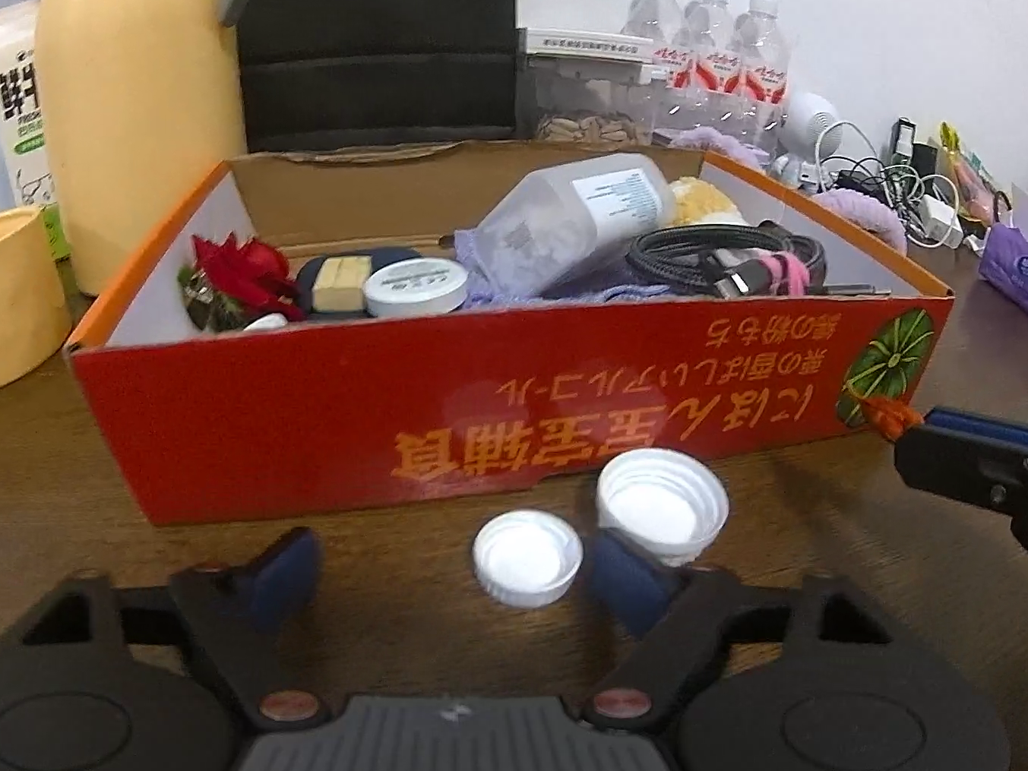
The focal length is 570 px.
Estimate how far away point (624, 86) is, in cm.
39.0
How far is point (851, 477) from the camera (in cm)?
18.7
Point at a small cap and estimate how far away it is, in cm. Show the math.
Pixel: (525, 567)
Edges: (476, 536), (575, 581)
Size in pixels = √((575 - 476)² + (581 - 536)²) = 109 px
Physical size ≈ 3.1 cm
Distance from the camera = focal length · physical size / size in pixels = 570 · 3.1 / 109 = 16.2 cm
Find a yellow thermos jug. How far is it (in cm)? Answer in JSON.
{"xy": [138, 67], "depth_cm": 23.9}
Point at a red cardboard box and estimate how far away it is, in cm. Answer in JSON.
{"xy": [461, 402], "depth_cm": 15.5}
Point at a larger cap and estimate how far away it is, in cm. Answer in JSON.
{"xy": [659, 507], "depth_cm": 16.2}
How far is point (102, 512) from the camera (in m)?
0.173
